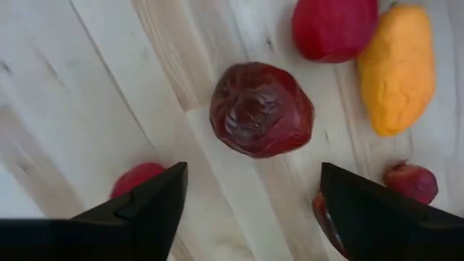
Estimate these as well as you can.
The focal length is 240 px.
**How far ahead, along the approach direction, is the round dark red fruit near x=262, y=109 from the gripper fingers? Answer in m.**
roughly 0.073 m

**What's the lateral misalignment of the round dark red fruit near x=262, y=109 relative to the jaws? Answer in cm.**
right 1.1 cm

